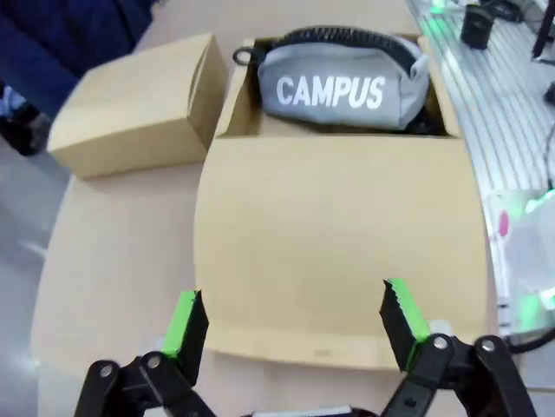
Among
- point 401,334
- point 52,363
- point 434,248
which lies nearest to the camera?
point 401,334

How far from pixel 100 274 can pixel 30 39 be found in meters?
0.511

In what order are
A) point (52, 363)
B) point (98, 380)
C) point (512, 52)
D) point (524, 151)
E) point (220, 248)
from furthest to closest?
point (512, 52), point (524, 151), point (52, 363), point (220, 248), point (98, 380)

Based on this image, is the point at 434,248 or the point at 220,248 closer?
the point at 434,248

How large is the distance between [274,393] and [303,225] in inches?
6.57

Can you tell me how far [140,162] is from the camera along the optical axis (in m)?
0.405

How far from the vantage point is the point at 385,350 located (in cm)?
20.9

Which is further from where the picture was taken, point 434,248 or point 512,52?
point 512,52

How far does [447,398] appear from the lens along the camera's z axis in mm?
235

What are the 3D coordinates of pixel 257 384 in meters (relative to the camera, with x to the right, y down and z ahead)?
(-0.020, 0.168, 0.277)

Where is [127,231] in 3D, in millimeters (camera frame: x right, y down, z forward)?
(-197, 24, 381)

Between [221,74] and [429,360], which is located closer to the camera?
[429,360]

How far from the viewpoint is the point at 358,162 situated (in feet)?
0.868

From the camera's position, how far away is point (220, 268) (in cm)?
26.0

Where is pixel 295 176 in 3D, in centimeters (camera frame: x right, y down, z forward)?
(1.5, -3.1, 27.1)

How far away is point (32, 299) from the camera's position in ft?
4.303

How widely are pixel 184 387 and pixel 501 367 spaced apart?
9.4cm

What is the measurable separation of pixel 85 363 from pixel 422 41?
588 millimetres

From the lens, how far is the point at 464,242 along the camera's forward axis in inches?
8.46

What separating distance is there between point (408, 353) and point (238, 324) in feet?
0.573

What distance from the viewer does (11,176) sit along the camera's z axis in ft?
5.890

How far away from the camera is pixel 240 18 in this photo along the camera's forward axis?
0.550 m

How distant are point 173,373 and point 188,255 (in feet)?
0.902
